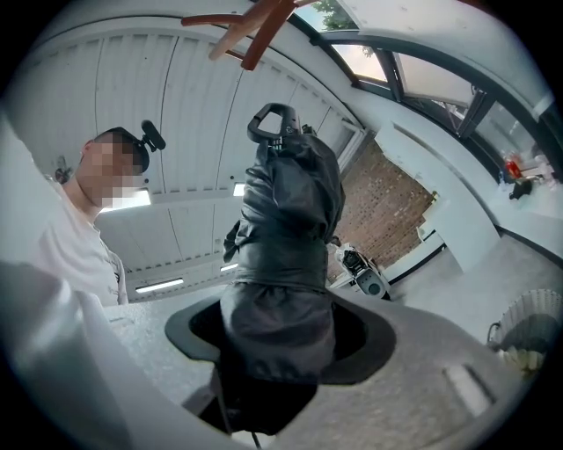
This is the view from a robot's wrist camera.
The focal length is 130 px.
please estimate depth for the point at (x=389, y=280)
Give it in meters. Format: JSON
Answer: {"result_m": 2.21}
In terms of distance from the camera, does the point at (x=383, y=186) exceed the point at (x=360, y=193)? Format: JSON
Answer: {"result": false}
Which one is deeper in the image, the point at (x=384, y=265) or the point at (x=223, y=194)? Format: JSON
Answer: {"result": "point at (x=384, y=265)"}
Which is farther from the spot the photo was taken from, the point at (x=374, y=147) or the point at (x=218, y=134)? Format: JSON
Answer: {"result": "point at (x=374, y=147)"}
Between the point at (x=218, y=134) and the point at (x=384, y=265), how far is it? Give it in meters. Format: JSON
Answer: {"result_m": 3.70}
how far is it the point at (x=389, y=280) to the point at (x=374, y=147)
Give it in meters. Format: JSON
Answer: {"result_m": 2.80}
how far away is the point at (x=223, y=194) from the point at (x=360, y=193)
Give it in meters. Format: JSON
Answer: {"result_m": 2.69}
